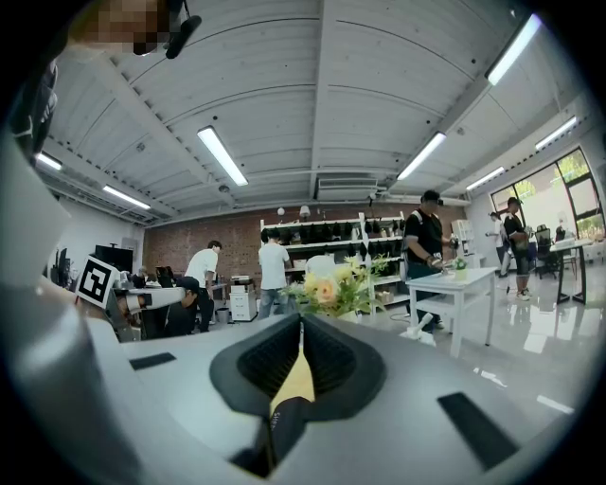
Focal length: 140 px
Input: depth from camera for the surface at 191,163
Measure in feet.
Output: 6.1 feet
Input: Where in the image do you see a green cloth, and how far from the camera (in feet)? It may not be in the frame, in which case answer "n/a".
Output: n/a
